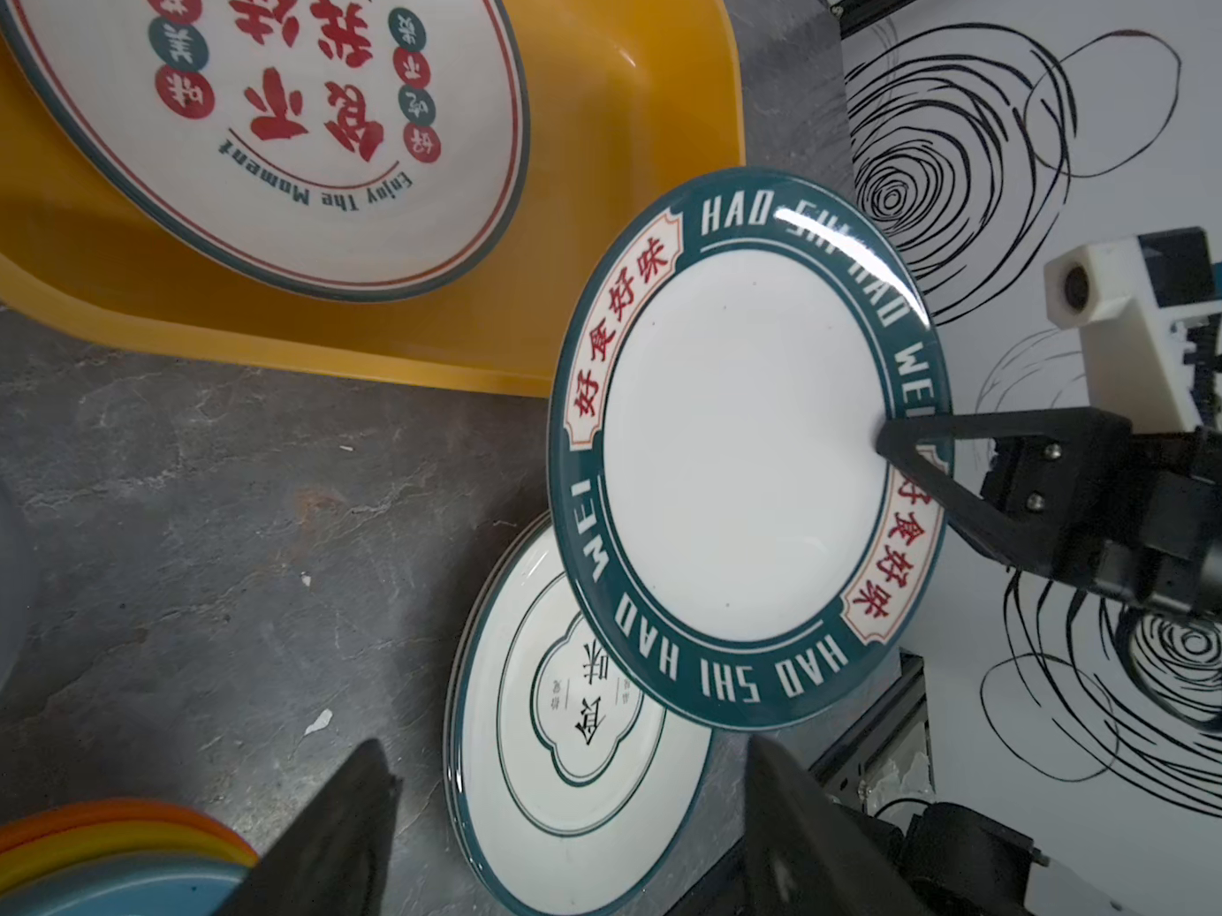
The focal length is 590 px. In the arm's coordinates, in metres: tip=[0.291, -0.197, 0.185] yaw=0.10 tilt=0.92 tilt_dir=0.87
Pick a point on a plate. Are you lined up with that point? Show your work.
Plate: at (746, 535)
Going straight down, the gripper lands at: (237, 615)
Offset right in the image ≈ 0.150 m
Offset up in the image ≈ 0.026 m
Image right, in the arm's axes = (cos(yaw), sin(yaw)) = (cos(0.10), sin(0.10)) = (0.995, 0.100)
Image up, in the arm's axes = (-sin(yaw), cos(yaw)) = (-0.100, 0.995)
Move = offset right · image right + offset up · image up = 0.150 · (0.995, 0.100) + 0.026 · (-0.100, 0.995) = (0.147, 0.041) m
Target = tip + move = (0.291, -0.197) + (0.147, 0.041) = (0.438, -0.156) m
Distance to move = √(0.147² + 0.041²) = 0.153 m
Lined up (within 0.02 m)? 0.153 ≥ 0.02, so no
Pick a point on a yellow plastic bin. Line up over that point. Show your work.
Yellow plastic bin: at (616, 9)
Going straight down, the gripper lands at: (237, 615)
Offset right in the image ≈ 0.182 m
Offset up in the image ≈ 0.318 m
Image right, in the arm's axes = (cos(yaw), sin(yaw)) = (cos(0.10), sin(0.10)) = (0.995, 0.100)
Image up, in the arm's axes = (-sin(yaw), cos(yaw)) = (-0.100, 0.995)
Move = offset right · image right + offset up · image up = 0.182 · (0.995, 0.100) + 0.318 · (-0.100, 0.995) = (0.149, 0.335) m
Target = tip + move = (0.291, -0.197) + (0.149, 0.335) = (0.440, 0.138) m
Distance to move = √(0.149² + 0.335²) = 0.367 m
Already lined up (within 0.02 m)? 0.367 ≥ 0.02, so no
